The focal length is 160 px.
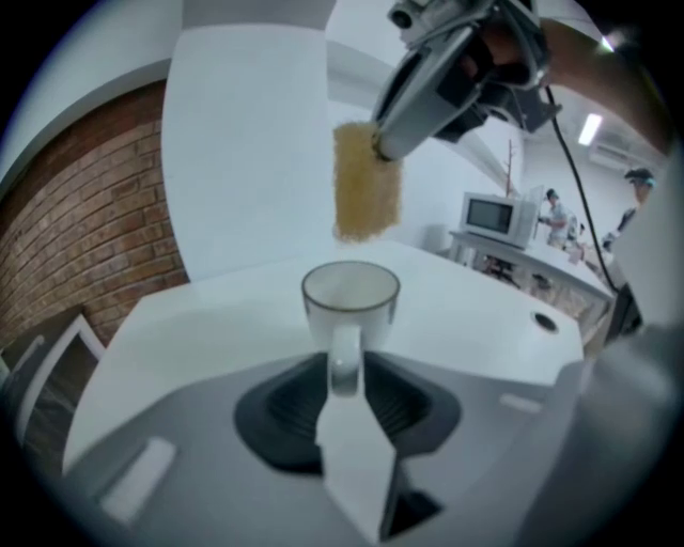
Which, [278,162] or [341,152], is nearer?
[341,152]

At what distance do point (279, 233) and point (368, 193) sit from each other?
0.345m

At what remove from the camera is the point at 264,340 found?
183 mm

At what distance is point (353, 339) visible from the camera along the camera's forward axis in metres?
0.108

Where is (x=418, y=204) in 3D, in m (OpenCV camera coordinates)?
(0.446, -0.404, 0.862)

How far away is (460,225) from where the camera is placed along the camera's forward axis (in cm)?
82.8

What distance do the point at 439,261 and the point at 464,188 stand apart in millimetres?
1205

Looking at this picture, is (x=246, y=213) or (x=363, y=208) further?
(x=246, y=213)

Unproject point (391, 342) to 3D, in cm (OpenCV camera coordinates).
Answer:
(5.9, 8.5, 18.1)

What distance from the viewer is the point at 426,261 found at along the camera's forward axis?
15.74 inches

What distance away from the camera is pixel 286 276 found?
13.48 inches

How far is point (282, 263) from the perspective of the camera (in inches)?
15.93

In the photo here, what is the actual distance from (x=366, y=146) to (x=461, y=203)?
1496 millimetres

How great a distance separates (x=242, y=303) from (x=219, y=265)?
0.181 m

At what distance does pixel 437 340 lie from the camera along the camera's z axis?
0.584 feet

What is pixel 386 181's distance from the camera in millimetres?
103

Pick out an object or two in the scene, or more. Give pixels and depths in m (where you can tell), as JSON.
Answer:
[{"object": "sponge", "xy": [367, 184], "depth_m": 0.102}, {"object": "cup", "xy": [351, 291]}, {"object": "table", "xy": [213, 311], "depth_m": 0.226}]

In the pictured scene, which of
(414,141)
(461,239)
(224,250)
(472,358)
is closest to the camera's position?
(414,141)
